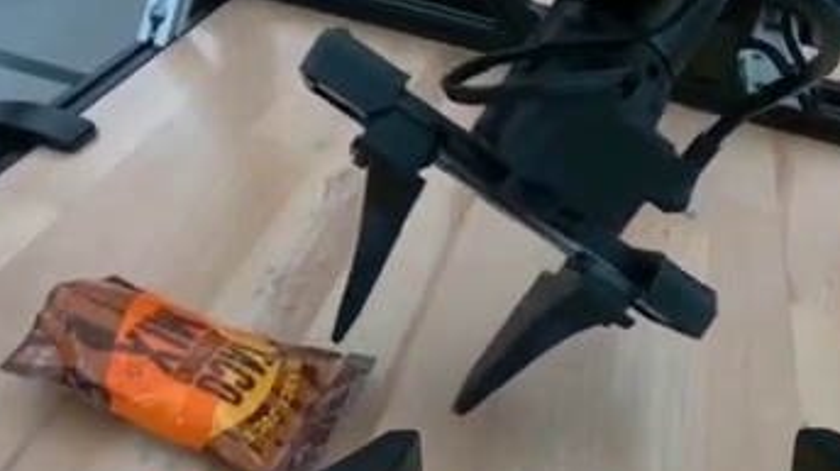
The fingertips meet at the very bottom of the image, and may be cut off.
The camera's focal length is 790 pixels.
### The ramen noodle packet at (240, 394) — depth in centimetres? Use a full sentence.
The distance from the camera to the ramen noodle packet at (240, 394) is 30.5 cm.

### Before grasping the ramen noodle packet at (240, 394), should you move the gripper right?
no

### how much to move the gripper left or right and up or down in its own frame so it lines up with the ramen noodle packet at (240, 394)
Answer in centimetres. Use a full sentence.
Aligning the claw with the ramen noodle packet at (240, 394) in the gripper frame takes 12.3 cm left and 7.7 cm down.

